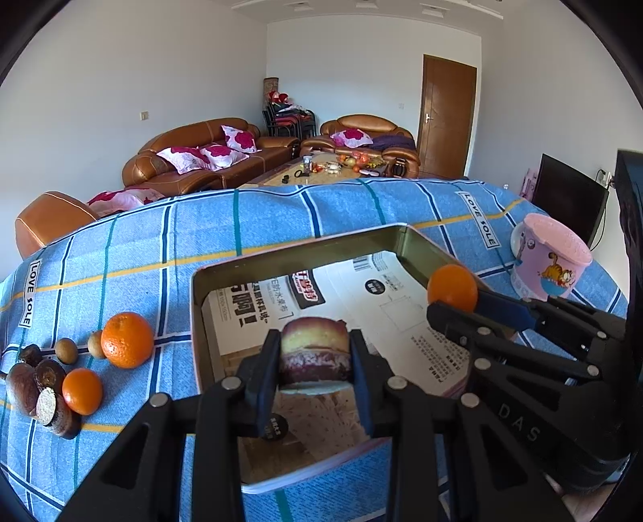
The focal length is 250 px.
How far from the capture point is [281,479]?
0.069m

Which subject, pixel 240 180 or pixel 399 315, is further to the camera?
pixel 240 180

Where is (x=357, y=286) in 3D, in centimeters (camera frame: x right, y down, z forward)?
(3.9, 1.1, 22.0)

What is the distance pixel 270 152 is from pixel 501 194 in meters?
2.725

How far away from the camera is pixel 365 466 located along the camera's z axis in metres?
0.106

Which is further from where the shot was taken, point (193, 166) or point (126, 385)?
point (193, 166)

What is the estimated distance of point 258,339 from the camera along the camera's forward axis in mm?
176

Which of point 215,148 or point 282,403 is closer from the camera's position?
point 282,403

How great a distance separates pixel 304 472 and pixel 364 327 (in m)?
0.126

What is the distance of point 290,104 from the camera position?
3166 mm

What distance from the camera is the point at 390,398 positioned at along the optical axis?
0.070m

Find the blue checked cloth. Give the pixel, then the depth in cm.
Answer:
(120, 249), 20.3 cm

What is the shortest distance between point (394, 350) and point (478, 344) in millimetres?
84

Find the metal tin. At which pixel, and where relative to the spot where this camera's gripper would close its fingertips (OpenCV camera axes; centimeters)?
(281,253), offset (-2.6, -5.2, 6.5)

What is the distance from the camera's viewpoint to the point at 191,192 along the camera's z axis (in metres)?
1.575

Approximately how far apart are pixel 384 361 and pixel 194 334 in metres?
0.100

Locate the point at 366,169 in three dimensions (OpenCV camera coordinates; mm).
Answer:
(391, -786, 1692)

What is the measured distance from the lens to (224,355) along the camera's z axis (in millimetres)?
163

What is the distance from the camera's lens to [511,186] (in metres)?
2.096
